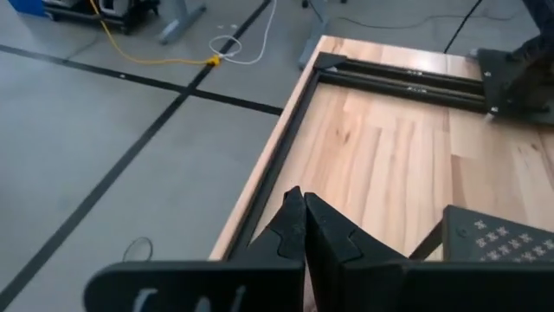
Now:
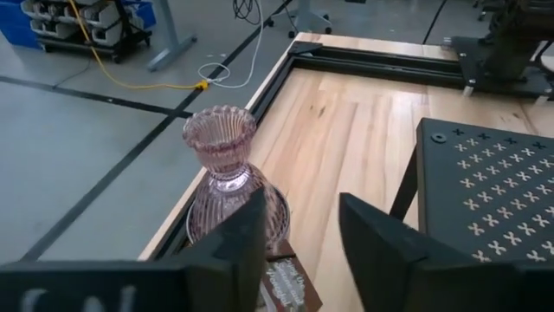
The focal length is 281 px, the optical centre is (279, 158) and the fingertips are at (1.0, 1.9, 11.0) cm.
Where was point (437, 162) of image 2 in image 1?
[460, 258]
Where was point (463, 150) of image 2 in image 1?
[482, 246]
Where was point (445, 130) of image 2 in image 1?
[468, 221]
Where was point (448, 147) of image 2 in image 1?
[471, 242]
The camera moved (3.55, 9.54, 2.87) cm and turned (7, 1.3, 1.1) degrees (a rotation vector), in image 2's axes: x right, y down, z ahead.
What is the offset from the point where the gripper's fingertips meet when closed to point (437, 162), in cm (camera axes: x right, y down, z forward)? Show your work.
In image 1: (460, 258)
Lens distortion: small
With the camera's turn undone = (460, 258) rotated by (-7, -1.3, -1.1) degrees = (462, 293)
Parallax in y = 293 - 162 = 131 px
Pixels from centre = 293 - 158 = 135 px
Depth = (focal length * move down - pixels from centre * move ahead) / parallax = (281 * 9.54 - 135 * 2.87) / 131 = (2680.74 - 387.45) / 131 = 2293.29 / 131 = 17.5 cm
Right of the camera = (x - centre x) * depth / focal length = (437 - 279) * 17.5 / 281 = 9.8 cm
Down from the camera = (y - centre y) * depth / focal length = (162 - 158) * 17.5 / 281 = 0.2 cm
Offset = (right, down, depth) - fingertips = (9.8, 0.2, 17.5) - (1.0, 1.9, 11.0) = (8.8, -1.7, 6.5) cm
Would the fingertips close on that exact spot? no
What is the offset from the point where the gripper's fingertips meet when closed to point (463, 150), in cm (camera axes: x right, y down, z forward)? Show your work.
In image 1: (482, 246)
Lens distortion: small
With the camera's turn undone = (482, 246) rotated by (-7, -1.3, -1.1) degrees = (484, 279)
Parallax in y = 279 - 150 = 129 px
Pixels from centre = 279 - 158 = 121 px
Depth = (focal length * move down - pixels from centre * move ahead) / parallax = (281 * 9.54 - 121 * 2.87) / 129 = (2680.74 - 347.27) / 129 = 2333.47 / 129 = 18.1 cm
Right of the camera: about 12.0 cm
Down from the camera: about -0.6 cm
Offset = (right, down, depth) - fingertips = (12.0, -0.6, 18.1) - (1.0, 1.9, 11.0) = (11.0, -2.5, 7.1) cm
Would the fingertips close on that exact spot? no
